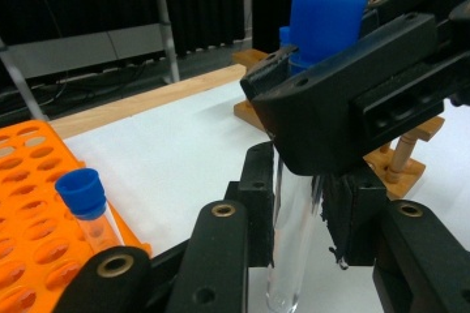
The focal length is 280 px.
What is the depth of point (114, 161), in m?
0.310
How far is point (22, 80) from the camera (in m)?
1.285
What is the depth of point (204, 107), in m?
0.411
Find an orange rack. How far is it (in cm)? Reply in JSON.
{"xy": [43, 248], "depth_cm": 17.1}
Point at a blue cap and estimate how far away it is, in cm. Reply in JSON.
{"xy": [80, 187], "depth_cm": 12.2}
